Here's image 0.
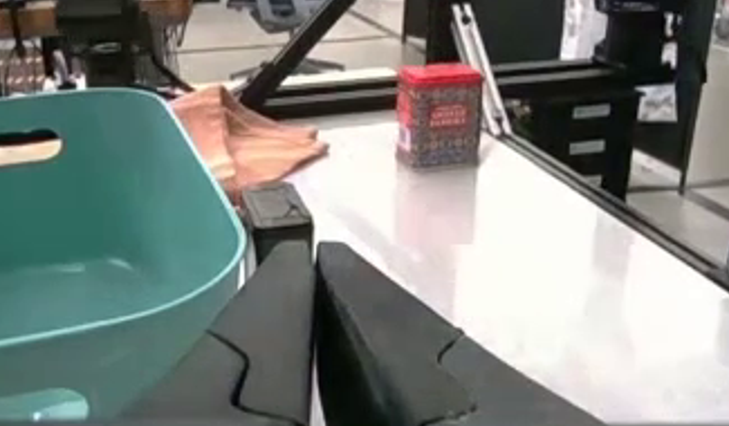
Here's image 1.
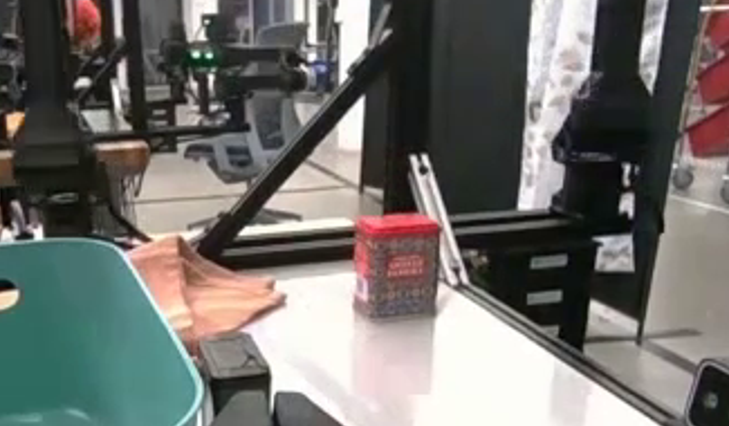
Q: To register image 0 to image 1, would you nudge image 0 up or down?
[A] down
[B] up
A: A
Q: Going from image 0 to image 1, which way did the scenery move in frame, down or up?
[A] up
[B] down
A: B
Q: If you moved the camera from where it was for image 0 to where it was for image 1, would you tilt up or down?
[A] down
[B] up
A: B
